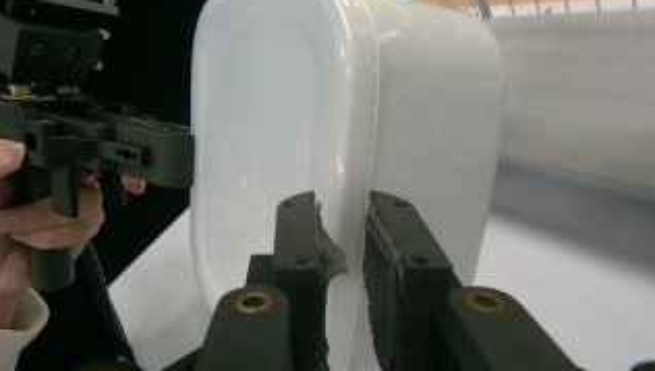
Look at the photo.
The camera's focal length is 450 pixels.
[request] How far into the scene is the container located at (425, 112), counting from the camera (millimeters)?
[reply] The depth is 114 mm.
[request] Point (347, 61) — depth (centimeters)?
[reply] Roughly 9.5 cm from the viewpoint.
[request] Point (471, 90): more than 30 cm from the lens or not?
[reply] no
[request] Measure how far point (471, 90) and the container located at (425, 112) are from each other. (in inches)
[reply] Looks like 0.8 in.
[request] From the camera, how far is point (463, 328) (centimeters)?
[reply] Maybe 6.3 cm.
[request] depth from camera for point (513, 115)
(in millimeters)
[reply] The camera is 341 mm from point (513, 115).
